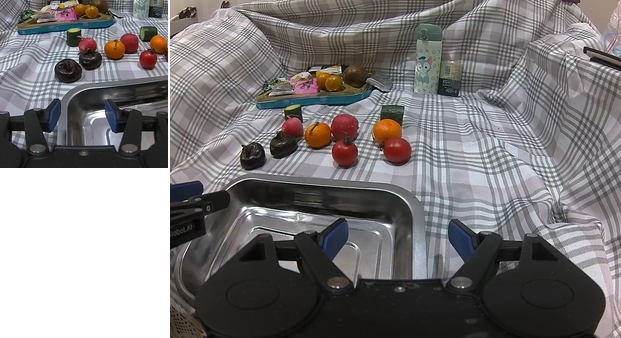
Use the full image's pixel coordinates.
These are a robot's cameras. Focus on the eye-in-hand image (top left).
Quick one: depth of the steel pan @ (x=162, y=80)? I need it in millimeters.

approximately 227 millimetres

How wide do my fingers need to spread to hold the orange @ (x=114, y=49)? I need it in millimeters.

approximately 42 millimetres

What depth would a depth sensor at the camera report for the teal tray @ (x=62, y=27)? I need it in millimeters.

approximately 439 millimetres

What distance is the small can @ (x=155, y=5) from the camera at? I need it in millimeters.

approximately 520 millimetres

